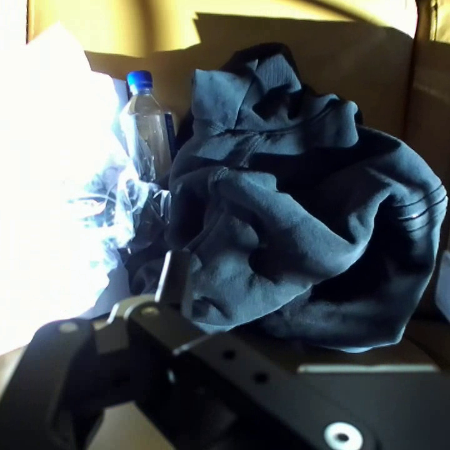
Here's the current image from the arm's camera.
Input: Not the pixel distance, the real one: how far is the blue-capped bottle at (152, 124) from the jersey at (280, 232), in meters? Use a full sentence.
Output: The vector from the blue-capped bottle at (152, 124) to the jersey at (280, 232) has a length of 0.251m.
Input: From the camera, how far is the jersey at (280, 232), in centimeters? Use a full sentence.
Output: The jersey at (280, 232) sits 47.8cm from the camera.
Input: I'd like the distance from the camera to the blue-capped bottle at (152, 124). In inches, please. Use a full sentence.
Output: In camera coordinates, the blue-capped bottle at (152, 124) has a depth of 24.1in.
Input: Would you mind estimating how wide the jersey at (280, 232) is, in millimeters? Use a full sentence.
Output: The span of the jersey at (280, 232) from edge to edge is 312mm.
